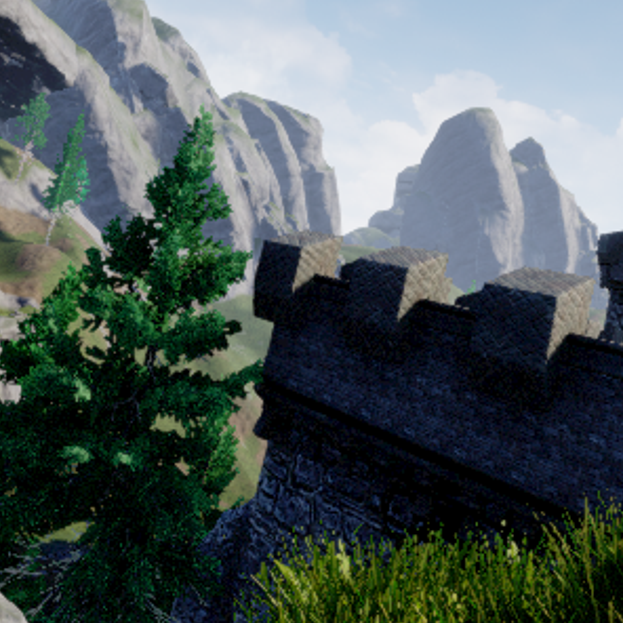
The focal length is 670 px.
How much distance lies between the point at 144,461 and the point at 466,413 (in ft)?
19.7

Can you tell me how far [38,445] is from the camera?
13.1 m

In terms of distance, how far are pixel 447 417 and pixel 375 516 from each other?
279 centimetres

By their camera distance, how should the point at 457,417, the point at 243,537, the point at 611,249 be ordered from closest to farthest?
the point at 457,417, the point at 243,537, the point at 611,249

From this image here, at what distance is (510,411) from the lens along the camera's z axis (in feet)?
38.1

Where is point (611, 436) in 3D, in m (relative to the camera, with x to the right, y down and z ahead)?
(4.47, 1.79, 10.42)

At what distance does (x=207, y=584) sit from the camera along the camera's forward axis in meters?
15.6

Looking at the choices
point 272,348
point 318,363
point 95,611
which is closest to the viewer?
point 95,611

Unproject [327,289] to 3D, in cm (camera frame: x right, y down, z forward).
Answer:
(37, -55, 1493)

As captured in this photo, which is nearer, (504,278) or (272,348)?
(504,278)

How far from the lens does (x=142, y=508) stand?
13106mm

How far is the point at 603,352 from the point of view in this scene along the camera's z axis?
10.7 meters

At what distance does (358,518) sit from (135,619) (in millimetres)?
4566

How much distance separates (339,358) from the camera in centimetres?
1440

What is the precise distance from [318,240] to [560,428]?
672 centimetres

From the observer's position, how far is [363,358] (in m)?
14.0

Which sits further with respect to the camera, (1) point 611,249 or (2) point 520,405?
(1) point 611,249

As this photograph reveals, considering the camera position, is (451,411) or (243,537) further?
(243,537)

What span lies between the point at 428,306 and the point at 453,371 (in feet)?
4.40

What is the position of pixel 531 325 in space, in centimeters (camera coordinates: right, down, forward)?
(353, 16, 1091)

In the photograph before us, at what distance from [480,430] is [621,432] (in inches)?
92.5

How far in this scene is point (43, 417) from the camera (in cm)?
1404

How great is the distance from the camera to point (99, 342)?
7233 cm
